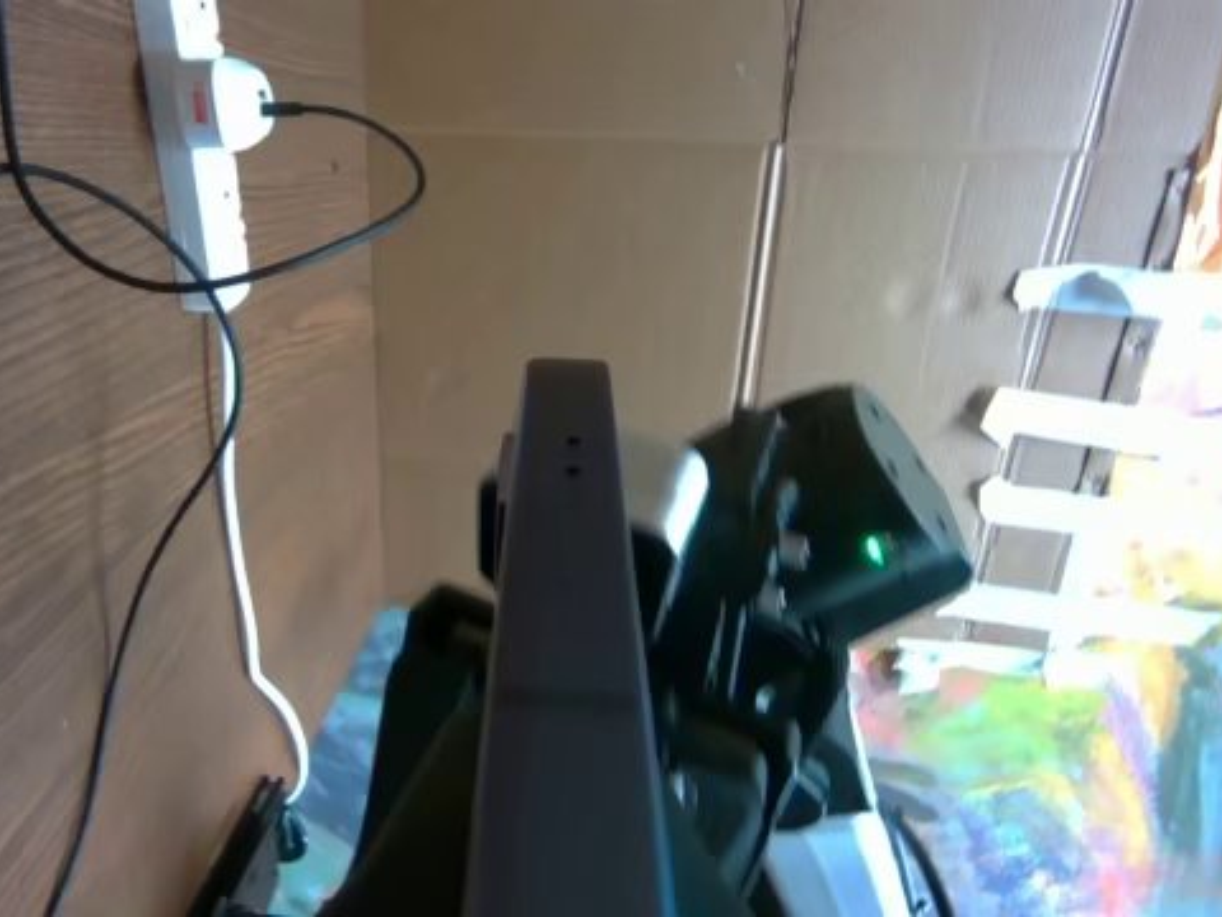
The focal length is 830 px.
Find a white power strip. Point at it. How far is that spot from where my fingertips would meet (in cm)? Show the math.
Where the fingertips would meet: at (505, 753), depth ≈ 9.5 cm
White power strip: at (210, 90), depth ≈ 46.4 cm
Forward = object depth − fingertip depth = 46.4 − 9.5 = 36.9 cm
Right of the fingertips ≈ -17.0 cm
Down from the fingertips ≈ -24.2 cm
Total distance = √(forward² + right² + down²) = √(36.9² + (-17.0)² + (-24.2)²) = 47.3 cm
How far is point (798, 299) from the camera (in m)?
0.910
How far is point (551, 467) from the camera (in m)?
0.101
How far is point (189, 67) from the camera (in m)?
0.468
